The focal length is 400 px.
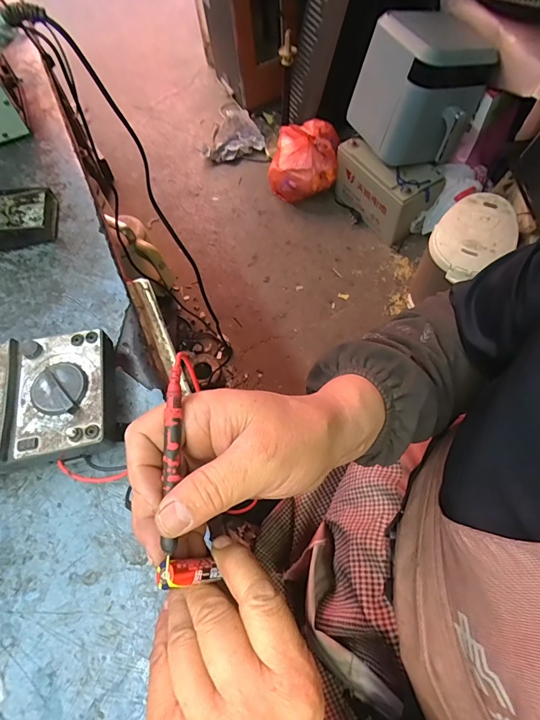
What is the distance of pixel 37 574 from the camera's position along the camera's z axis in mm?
320

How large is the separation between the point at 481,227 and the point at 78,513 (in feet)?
3.745

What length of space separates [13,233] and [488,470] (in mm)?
509

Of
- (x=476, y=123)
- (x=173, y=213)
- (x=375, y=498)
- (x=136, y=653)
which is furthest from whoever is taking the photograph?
(x=173, y=213)

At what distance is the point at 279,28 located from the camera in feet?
5.182

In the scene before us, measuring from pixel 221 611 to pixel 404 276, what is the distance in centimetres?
136.1

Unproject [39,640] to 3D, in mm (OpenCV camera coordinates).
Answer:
(-171, 209, 301)

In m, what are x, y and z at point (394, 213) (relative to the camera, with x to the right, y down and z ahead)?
(0.414, -0.487, 1.341)

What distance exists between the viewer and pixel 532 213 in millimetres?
1129

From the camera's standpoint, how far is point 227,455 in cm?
21.9

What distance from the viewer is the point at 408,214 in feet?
4.428

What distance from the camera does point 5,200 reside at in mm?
477

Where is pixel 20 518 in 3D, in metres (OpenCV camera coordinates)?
(-0.209, 0.133, 0.339)

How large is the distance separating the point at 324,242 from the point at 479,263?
0.588 meters

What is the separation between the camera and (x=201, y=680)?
0.635ft

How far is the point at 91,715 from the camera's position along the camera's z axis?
28.0 centimetres

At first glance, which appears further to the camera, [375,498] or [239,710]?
[375,498]

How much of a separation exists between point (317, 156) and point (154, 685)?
5.033 ft

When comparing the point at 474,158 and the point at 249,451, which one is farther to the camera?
the point at 474,158

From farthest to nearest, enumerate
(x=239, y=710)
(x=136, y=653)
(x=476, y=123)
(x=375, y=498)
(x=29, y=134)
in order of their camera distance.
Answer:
(x=476, y=123) → (x=29, y=134) → (x=375, y=498) → (x=136, y=653) → (x=239, y=710)

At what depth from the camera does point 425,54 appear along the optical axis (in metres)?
1.119

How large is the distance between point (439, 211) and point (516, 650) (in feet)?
4.658

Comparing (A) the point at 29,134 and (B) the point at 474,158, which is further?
(B) the point at 474,158
